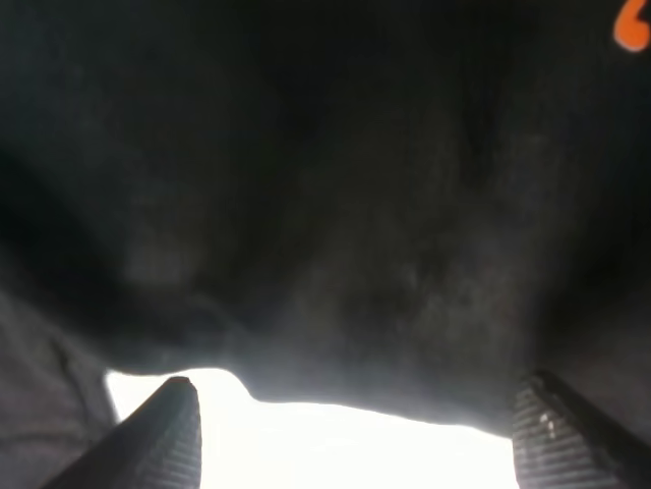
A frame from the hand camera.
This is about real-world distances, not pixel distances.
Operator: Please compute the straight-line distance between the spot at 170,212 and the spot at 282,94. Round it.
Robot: distance from the spot at 170,212 to the spot at 282,94 is roughly 4 cm
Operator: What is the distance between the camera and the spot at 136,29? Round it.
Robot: The distance between the camera and the spot at 136,29 comes out to 11 cm.
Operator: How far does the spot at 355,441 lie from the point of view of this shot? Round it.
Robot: Seen from the camera, the spot at 355,441 lies at a depth of 16 cm.
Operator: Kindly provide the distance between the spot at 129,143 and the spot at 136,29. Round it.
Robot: The spot at 136,29 lies at a distance from the spot at 129,143 of about 2 cm.
